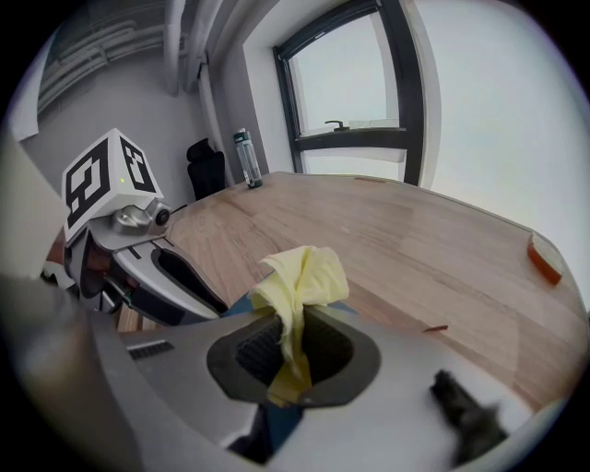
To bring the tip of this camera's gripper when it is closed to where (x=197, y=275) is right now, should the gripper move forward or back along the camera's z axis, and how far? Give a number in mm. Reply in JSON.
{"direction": "forward", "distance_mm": 20}

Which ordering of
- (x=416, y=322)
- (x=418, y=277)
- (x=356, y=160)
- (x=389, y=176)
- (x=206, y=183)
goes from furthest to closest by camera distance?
(x=206, y=183)
(x=356, y=160)
(x=389, y=176)
(x=418, y=277)
(x=416, y=322)

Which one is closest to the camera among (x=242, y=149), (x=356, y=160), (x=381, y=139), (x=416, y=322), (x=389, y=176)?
(x=416, y=322)

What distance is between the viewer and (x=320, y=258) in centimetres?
11.8

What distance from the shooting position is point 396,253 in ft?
0.519

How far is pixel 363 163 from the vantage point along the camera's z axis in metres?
0.782

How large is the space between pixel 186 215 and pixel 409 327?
704 millimetres

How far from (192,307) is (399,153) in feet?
3.034

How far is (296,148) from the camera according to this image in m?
1.077

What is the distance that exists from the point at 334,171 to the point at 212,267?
104.6cm

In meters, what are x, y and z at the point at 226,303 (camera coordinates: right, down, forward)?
(-0.081, 0.078, 0.140)

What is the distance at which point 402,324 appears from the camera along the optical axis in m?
0.091

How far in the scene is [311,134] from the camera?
96.6 centimetres

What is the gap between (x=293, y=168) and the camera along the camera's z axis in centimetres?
116.4

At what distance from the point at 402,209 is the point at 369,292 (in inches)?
8.53

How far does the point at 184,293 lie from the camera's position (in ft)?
0.299

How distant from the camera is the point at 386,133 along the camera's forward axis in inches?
21.54

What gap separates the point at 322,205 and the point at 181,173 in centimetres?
180.7

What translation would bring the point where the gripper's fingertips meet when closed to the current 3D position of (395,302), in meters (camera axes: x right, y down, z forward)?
(0.101, 0.011, 0.002)

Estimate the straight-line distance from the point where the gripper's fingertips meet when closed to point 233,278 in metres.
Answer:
0.100

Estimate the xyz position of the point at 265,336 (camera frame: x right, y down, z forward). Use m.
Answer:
(-0.018, 0.057, 0.067)

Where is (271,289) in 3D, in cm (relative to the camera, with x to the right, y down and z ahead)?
(-1.8, 3.8, 9.4)

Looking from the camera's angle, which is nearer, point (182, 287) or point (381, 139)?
point (182, 287)

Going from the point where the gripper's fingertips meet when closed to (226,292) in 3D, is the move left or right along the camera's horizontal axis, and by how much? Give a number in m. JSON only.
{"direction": "left", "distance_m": 0.080}

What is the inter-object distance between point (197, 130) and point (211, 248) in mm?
1770

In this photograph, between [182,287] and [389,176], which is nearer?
[182,287]

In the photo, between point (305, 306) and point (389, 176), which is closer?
point (305, 306)
